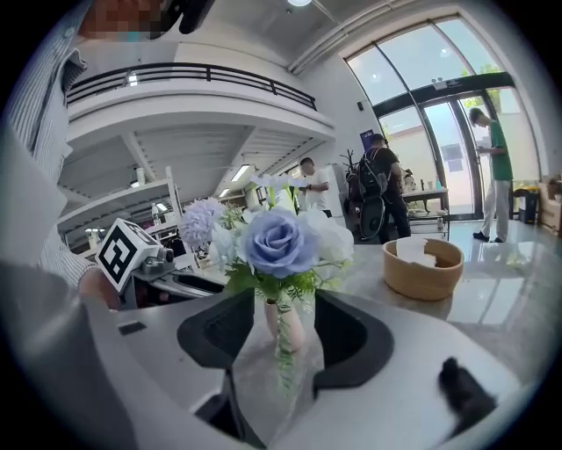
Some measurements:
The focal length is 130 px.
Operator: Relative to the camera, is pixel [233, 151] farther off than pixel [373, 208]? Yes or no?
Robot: yes
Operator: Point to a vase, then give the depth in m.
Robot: [290, 326], 0.19m
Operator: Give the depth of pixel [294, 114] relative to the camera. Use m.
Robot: approximately 2.04m
